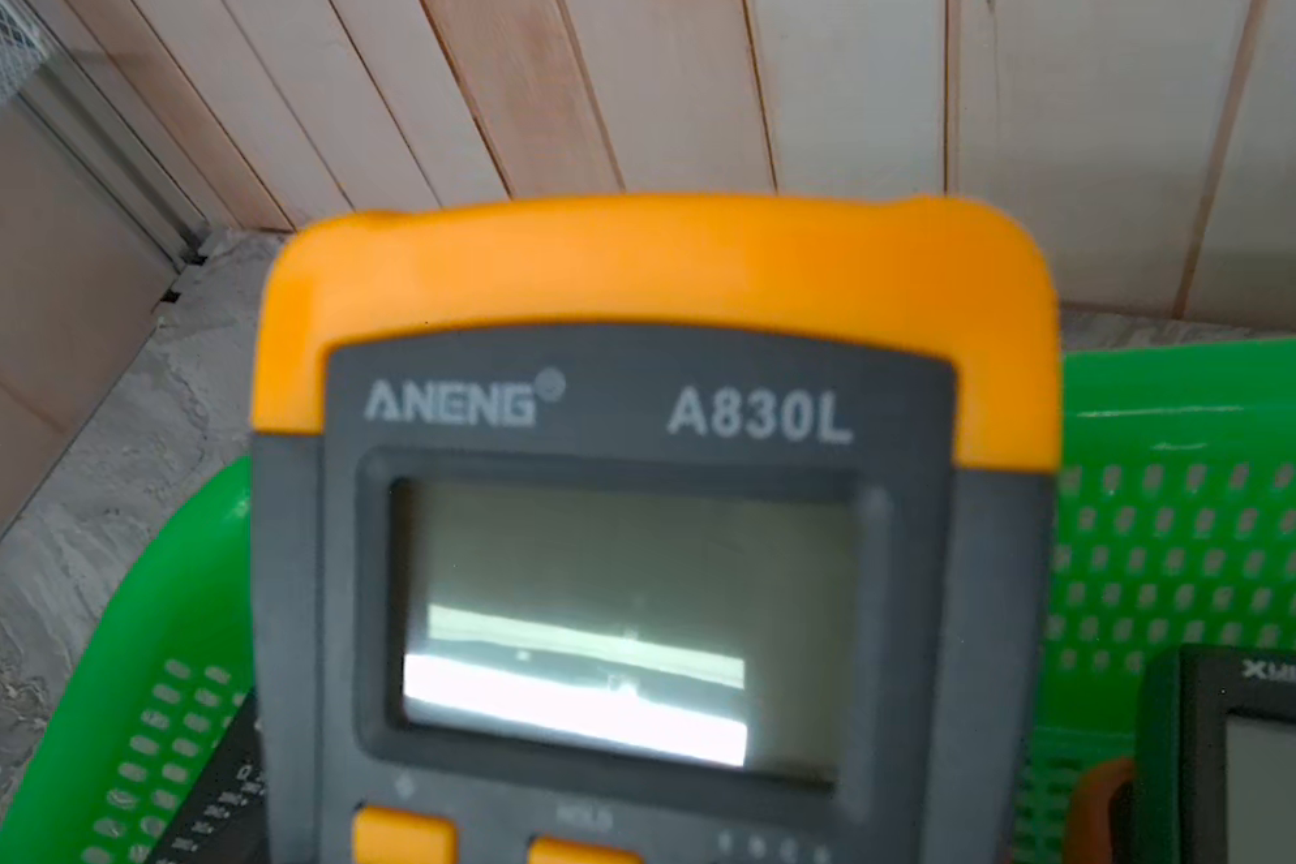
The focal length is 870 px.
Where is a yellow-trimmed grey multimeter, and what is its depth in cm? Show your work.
Location: (655, 454)
Edges: (267, 775), (1015, 775)
Span in pixels = 1015 − 267 = 748 px
Actual span ≈ 6.2 cm
Distance = focal length × actual span ÷ span in pixels = 870 × 6.2 ÷ 748 = 7.2 cm
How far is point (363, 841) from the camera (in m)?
0.075
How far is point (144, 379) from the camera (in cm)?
49.8
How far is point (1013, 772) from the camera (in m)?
0.064
